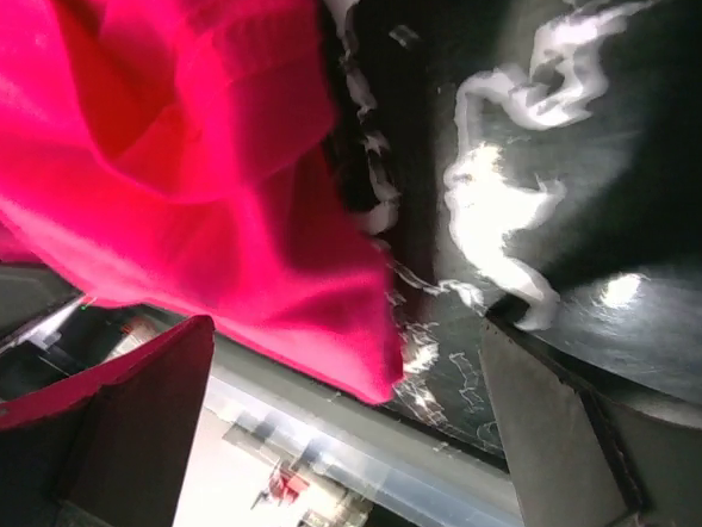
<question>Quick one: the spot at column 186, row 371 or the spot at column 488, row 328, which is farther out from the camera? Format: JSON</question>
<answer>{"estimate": "spot at column 488, row 328"}</answer>
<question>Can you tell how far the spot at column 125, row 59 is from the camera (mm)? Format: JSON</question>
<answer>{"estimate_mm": 92}</answer>
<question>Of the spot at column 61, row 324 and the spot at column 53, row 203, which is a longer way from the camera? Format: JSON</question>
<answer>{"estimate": "spot at column 61, row 324"}</answer>
